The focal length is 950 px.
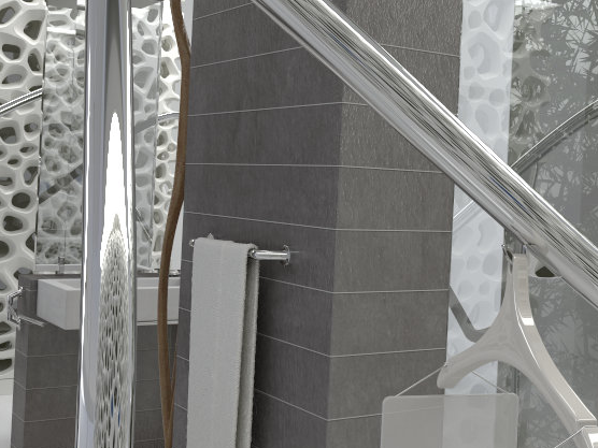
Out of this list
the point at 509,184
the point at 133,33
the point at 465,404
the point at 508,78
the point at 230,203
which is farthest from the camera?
the point at 133,33

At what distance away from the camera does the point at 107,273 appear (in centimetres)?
70

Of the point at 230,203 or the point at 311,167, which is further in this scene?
the point at 230,203

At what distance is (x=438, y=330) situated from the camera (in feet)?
7.05

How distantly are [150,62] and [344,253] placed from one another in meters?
2.55

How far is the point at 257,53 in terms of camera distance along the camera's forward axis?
232cm

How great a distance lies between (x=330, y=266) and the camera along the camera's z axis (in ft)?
6.62

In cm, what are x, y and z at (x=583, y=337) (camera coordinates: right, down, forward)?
(72, 29, 239)

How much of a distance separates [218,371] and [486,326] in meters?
0.64

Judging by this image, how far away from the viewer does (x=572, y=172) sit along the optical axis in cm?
234

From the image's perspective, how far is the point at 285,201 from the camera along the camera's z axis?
2.19m

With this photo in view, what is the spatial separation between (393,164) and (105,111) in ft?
4.38

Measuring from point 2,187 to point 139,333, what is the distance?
8.12ft

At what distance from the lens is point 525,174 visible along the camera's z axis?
2.26 m

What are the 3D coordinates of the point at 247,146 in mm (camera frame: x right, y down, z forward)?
(-124, -191, 2358)

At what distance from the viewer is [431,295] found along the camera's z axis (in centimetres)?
214

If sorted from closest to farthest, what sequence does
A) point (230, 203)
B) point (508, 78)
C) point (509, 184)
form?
point (509, 184) < point (508, 78) < point (230, 203)

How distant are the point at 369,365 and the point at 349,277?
0.20 meters

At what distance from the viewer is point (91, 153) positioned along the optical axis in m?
0.76

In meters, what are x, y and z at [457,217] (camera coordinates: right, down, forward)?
(0.36, -0.01, 2.16)

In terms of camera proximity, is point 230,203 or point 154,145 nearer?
point 230,203

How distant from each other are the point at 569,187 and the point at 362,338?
0.70 metres

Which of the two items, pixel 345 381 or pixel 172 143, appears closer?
pixel 345 381
